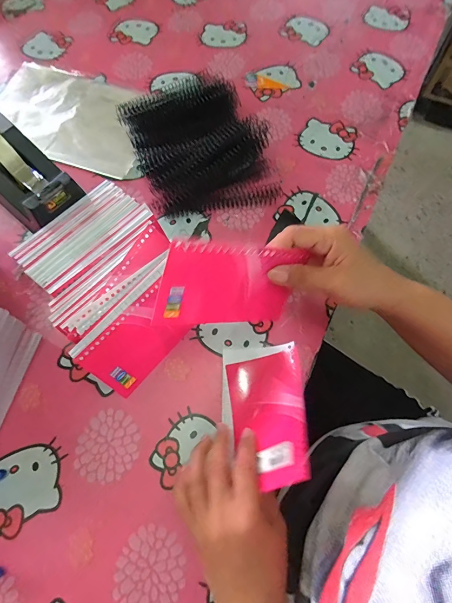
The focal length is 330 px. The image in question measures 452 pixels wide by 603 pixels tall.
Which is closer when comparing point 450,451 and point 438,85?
point 450,451

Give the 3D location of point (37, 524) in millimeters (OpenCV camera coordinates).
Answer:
(-177, 208, 307)

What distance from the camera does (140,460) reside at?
32.6cm

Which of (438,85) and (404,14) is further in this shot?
(438,85)

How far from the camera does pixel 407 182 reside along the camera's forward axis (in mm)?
1494

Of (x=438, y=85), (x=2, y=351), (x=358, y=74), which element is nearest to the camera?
(x=2, y=351)

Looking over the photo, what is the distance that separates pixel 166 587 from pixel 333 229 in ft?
1.120

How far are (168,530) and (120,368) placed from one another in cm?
15.7

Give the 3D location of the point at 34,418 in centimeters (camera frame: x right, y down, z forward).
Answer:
(-19.8, 12.1, 34.0)

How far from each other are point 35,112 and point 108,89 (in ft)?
0.379

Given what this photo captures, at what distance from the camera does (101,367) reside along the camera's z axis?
315mm

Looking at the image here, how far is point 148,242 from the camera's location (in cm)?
32.0

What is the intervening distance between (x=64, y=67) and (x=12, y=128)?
271 mm

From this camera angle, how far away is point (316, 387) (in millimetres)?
514

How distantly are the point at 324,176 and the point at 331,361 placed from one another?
0.889 feet

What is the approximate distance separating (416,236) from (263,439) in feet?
4.547

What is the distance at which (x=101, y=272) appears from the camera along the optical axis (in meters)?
0.324

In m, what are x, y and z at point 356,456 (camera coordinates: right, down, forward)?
(0.120, 0.143, 0.303)

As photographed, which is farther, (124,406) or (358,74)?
(358,74)

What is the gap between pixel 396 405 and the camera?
1.543 feet

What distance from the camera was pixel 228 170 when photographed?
17.97 inches

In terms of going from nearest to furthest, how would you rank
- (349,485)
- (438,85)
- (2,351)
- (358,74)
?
(349,485), (2,351), (358,74), (438,85)

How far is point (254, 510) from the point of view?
24.9cm
